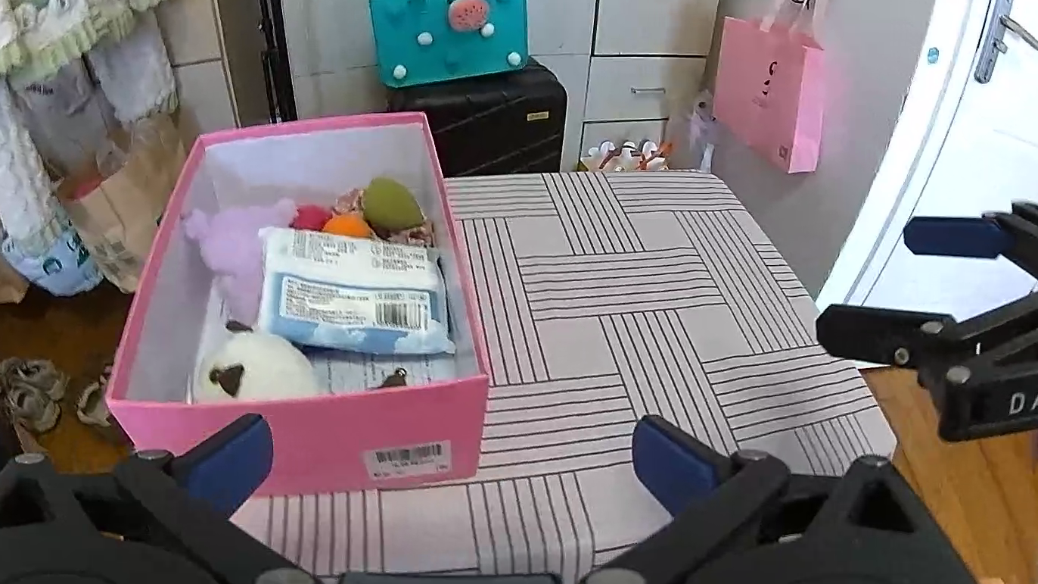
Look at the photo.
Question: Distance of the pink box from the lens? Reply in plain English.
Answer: The z-distance from the camera to the pink box is 28.5 cm.

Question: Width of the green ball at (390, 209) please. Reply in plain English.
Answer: The green ball at (390, 209) is roughly 4.3 cm across.

